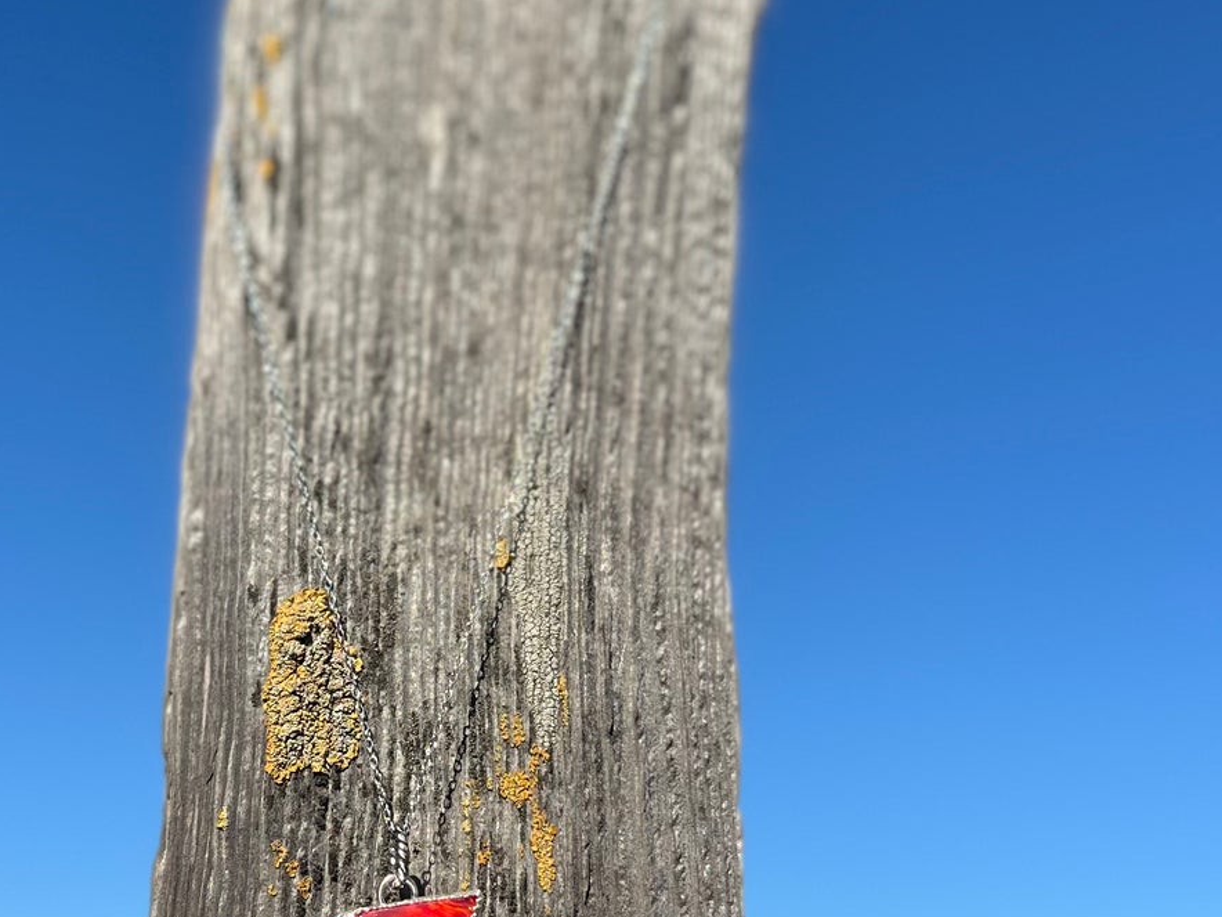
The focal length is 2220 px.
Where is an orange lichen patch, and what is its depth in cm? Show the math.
Location: (310, 689)
Opposite edges: (304, 588), (311, 772)
Size in the image = sqrt((311 - 304)**2 + (772 - 588)**2) = 184 px
Physical size ~ 2.1 cm
Distance = focal length * physical size / size in the image = 2220 * 2.1 / 184 = 25.3 cm
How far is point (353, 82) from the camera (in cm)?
28.0
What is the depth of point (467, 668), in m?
0.254
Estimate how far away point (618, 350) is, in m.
0.269
